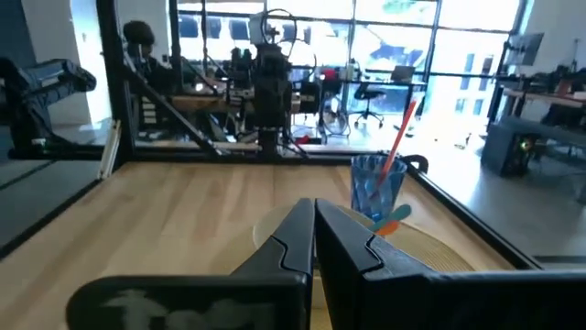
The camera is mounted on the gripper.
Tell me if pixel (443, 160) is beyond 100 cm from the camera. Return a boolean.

true

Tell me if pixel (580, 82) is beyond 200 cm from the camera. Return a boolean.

true

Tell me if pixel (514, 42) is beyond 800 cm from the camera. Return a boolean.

false

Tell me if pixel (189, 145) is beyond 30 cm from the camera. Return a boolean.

true

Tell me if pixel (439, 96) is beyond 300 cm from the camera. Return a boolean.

true

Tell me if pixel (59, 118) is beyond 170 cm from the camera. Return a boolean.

true

